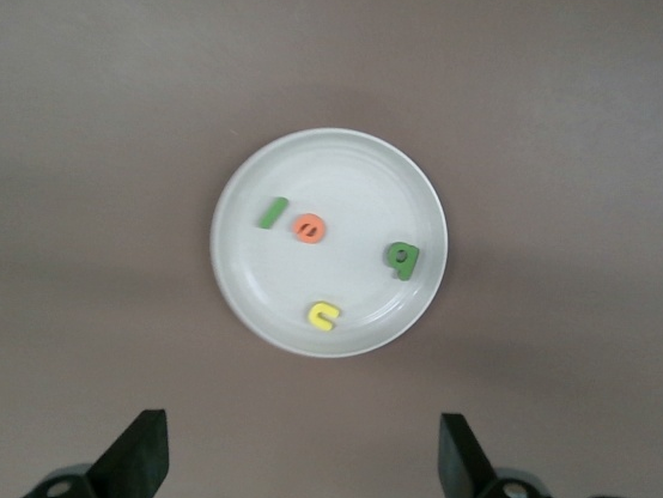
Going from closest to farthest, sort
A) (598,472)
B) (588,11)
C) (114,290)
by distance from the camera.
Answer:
(588,11), (114,290), (598,472)

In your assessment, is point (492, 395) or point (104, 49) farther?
point (492, 395)

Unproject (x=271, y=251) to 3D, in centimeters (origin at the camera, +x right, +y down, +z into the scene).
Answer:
(-5.4, 0.3, 41.4)

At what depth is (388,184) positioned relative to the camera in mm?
396

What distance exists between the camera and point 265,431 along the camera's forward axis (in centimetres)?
46.0

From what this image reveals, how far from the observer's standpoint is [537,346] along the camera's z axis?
0.436 metres

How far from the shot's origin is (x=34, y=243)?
1.377 feet

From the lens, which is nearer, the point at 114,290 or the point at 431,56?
the point at 431,56

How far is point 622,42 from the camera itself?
37.6cm

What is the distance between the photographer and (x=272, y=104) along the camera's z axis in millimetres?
391

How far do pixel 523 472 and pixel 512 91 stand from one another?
37.0 cm

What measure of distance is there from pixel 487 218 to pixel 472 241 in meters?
0.024

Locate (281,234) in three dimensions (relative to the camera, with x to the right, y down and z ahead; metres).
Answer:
(-0.044, -0.013, 0.410)

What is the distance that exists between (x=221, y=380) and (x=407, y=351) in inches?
7.13

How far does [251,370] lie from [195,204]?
166 mm

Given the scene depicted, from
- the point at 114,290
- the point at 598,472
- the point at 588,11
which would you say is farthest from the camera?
the point at 598,472

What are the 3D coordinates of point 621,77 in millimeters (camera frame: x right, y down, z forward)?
(243, -144, 383)

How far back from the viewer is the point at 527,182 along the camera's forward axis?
403 millimetres

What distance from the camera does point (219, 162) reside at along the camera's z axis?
402mm

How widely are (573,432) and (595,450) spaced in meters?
0.032

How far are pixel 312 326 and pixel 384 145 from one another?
0.174 meters

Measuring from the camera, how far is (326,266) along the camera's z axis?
417mm

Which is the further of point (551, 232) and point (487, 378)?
point (487, 378)
